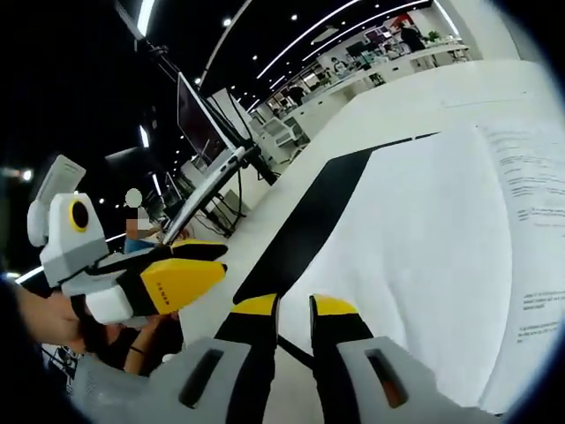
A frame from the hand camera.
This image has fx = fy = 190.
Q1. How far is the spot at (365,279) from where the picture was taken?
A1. 0.14 metres

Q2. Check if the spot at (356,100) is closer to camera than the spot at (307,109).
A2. yes

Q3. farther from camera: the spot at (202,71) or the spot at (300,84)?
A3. the spot at (300,84)

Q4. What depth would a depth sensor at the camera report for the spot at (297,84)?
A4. 4.61 metres

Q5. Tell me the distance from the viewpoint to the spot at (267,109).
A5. 4.86 metres

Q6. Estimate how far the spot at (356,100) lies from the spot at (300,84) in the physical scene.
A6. 5.23 metres

